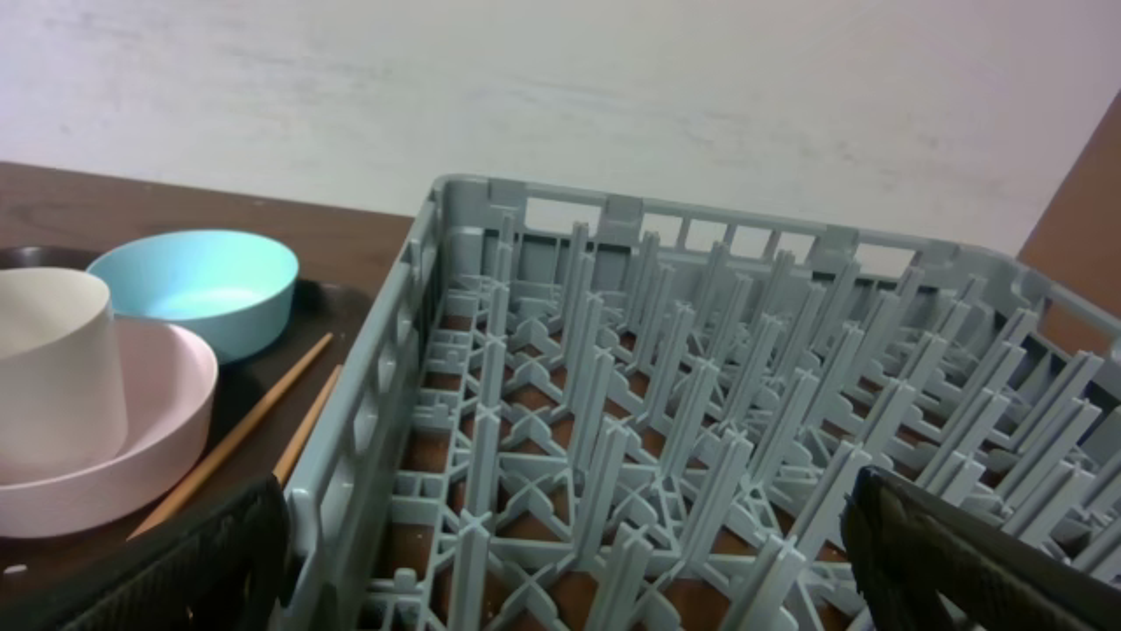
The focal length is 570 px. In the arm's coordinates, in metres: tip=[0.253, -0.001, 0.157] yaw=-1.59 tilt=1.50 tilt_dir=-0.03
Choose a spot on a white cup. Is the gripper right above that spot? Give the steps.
White cup: at (51, 367)
Going straight down, the gripper lands: below the image
Gap right in the image ~ -0.193 m
Gap up in the image ~ 0.118 m
Image right, in the arm's axes = (cos(yaw), sin(yaw)) = (cos(-1.59), sin(-1.59)) = (-0.019, -1.000)
Image up, in the arm's axes = (-sin(yaw), cos(yaw)) = (1.000, -0.019)
Move = gap right * image right + gap up * image up = -0.193 * (-0.019, -1.000) + 0.118 * (1.000, -0.019) = (0.122, 0.191) m
Target = tip + move = (0.253, -0.001) + (0.122, 0.191) = (0.375, 0.190) m
Distance to move = sqrt(0.122**2 + 0.191**2) = 0.227 m
Lined up (within 0.02 m)? 0.227 >= 0.02, so no
